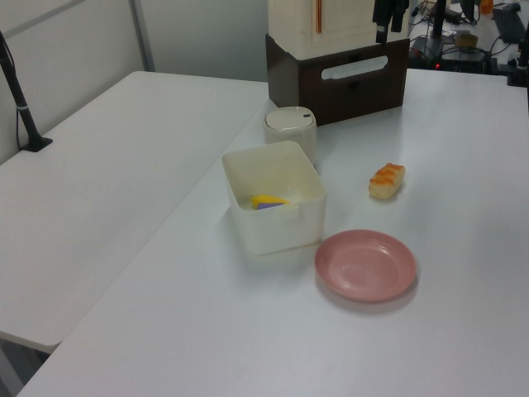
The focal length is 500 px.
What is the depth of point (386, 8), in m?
0.993
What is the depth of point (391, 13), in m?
1.019
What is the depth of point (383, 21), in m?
1.004
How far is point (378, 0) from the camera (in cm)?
99.4
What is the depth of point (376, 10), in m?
1.002
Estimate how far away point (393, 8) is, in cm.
101.8
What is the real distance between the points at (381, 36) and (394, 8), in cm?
5.9
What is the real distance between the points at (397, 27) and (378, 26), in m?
0.105
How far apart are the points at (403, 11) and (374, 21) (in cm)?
12.0
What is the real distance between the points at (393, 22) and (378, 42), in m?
0.095
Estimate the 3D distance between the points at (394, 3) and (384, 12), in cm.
4.3
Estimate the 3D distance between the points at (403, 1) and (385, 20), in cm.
9.1
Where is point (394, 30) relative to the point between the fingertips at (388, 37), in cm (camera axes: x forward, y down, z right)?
2.9, -2.6, 2.0
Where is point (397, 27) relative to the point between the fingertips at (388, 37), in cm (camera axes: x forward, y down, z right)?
2.4, -2.9, 2.4
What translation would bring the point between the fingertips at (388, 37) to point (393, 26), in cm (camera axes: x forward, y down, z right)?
2.7, -3.4, 1.6
